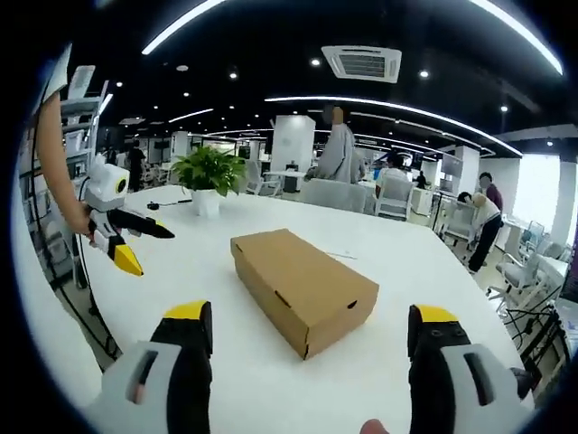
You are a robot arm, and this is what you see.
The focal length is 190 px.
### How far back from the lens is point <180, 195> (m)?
1.178 meters

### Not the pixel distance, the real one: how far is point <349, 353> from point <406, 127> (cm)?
674.5 centimeters

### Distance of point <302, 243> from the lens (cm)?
43.3 centimeters

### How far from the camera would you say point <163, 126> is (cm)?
478.3 centimeters

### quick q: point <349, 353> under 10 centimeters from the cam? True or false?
False

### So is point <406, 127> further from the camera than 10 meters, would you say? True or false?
False

